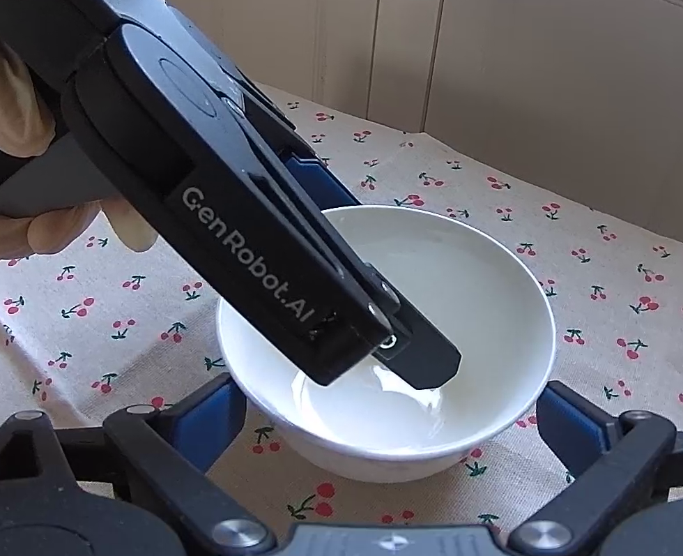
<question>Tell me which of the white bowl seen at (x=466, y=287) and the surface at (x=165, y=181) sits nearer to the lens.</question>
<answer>the surface at (x=165, y=181)</answer>
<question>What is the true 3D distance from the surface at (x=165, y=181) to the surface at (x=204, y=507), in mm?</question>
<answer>55 mm</answer>
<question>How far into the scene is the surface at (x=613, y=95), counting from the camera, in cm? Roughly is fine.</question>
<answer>47 cm</answer>
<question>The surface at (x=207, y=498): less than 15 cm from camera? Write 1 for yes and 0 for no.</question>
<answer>1</answer>
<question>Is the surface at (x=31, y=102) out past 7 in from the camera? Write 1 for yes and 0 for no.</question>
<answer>0</answer>
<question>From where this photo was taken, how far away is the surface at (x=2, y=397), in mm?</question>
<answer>189 mm</answer>
